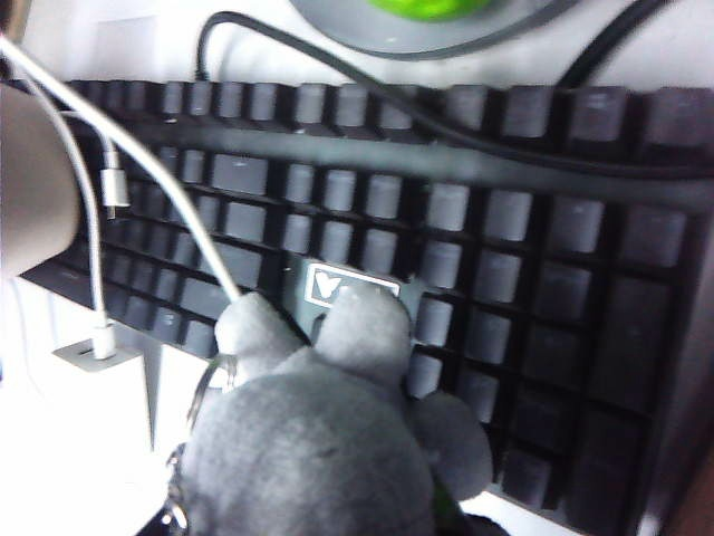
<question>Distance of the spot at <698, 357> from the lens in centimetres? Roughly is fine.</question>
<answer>About 15 cm.</answer>
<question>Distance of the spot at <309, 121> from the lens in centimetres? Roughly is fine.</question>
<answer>About 19 cm.</answer>
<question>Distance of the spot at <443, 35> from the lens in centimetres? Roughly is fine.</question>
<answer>About 19 cm.</answer>
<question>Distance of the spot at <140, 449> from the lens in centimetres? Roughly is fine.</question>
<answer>About 30 cm.</answer>
